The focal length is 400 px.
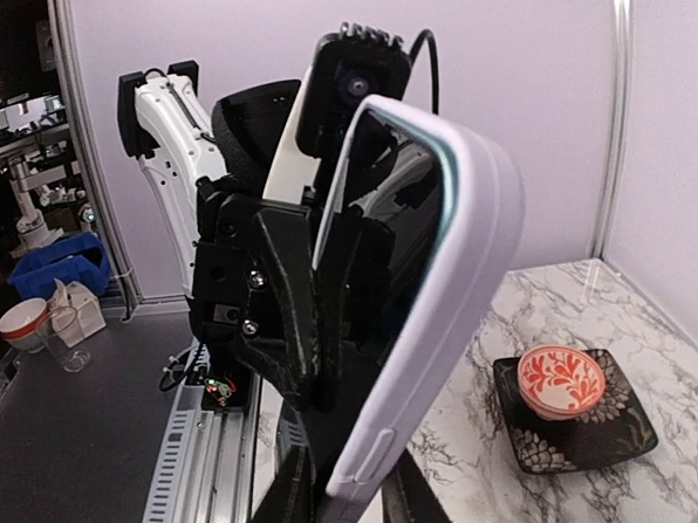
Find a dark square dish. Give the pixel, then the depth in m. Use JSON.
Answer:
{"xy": [616, 433], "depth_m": 0.394}

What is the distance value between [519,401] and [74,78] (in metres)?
0.86

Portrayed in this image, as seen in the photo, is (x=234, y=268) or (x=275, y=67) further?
(x=275, y=67)

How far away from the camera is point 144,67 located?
0.57m

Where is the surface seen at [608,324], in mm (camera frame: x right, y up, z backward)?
(443, -109, -588)

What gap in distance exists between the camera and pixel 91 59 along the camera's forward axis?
54.2 cm

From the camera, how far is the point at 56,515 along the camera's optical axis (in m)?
0.34

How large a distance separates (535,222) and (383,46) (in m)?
0.76

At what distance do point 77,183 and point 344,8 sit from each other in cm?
91.6

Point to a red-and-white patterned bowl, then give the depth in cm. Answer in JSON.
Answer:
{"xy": [561, 380], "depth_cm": 46.6}

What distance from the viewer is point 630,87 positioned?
634mm

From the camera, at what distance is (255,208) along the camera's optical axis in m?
0.16

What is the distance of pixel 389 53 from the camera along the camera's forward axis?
0.431 ft

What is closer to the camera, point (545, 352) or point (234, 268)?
point (234, 268)

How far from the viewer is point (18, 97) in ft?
1.91

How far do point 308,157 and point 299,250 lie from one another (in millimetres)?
48

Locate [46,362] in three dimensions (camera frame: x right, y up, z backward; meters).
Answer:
(-0.569, -0.191, -0.596)

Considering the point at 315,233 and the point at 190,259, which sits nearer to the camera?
the point at 315,233

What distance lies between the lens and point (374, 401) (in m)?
0.06
